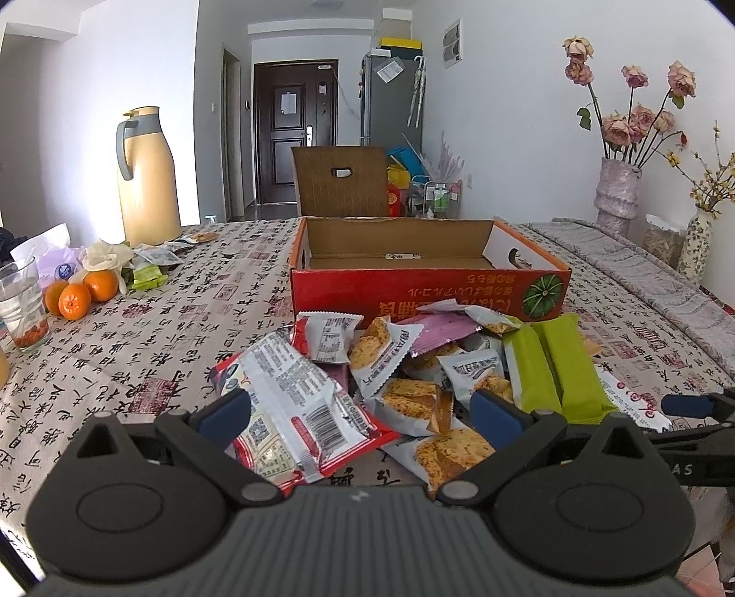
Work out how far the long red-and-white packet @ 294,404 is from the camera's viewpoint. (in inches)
Roughly 7.9 inches.

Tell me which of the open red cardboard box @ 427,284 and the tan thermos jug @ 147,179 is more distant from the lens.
The tan thermos jug.

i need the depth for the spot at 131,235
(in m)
Roughly 0.617 metres.

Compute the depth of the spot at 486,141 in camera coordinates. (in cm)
Roughly 170.0 centimetres.

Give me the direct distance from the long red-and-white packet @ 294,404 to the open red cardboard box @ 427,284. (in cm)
Roughly 19.7 centimetres.

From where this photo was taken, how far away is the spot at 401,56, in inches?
Roughly 102.2 inches.

